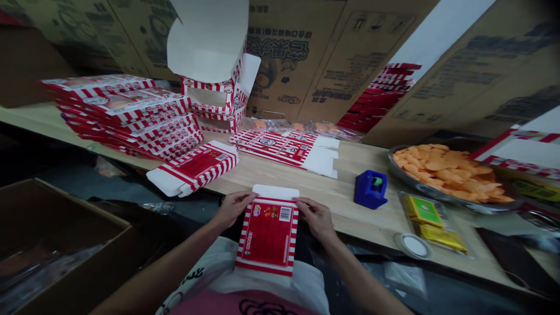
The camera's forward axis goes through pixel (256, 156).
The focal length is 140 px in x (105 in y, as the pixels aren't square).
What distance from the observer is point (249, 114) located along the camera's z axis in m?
0.85

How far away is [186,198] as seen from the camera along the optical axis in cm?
108.8

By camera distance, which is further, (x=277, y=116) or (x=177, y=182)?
(x=277, y=116)

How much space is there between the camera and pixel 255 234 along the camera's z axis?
32.8 centimetres

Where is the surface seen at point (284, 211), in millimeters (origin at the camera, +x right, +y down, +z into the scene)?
(68, 181, 340)

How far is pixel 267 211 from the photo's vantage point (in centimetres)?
34.1

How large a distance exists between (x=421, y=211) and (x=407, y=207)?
3.2cm

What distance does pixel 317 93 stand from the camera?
642 millimetres

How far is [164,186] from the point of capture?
15.20 inches

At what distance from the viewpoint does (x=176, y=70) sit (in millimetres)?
567

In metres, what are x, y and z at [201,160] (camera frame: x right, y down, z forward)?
(-0.190, 0.018, 0.474)

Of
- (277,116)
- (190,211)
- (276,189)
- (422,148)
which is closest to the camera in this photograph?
(276,189)

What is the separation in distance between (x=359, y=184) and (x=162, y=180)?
624 mm

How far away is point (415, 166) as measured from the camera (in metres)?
0.50

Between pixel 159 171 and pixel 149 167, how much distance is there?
151 mm

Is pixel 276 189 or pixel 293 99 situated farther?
pixel 293 99

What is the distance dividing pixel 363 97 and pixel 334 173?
576mm

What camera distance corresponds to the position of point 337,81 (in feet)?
1.89

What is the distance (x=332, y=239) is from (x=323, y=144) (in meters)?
0.52

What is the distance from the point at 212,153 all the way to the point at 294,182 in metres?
0.32

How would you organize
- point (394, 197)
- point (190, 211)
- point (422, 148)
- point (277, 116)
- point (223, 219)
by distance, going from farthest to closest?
1. point (190, 211)
2. point (277, 116)
3. point (422, 148)
4. point (394, 197)
5. point (223, 219)

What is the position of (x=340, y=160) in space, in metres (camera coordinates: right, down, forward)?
(0.362, 0.021, 0.598)
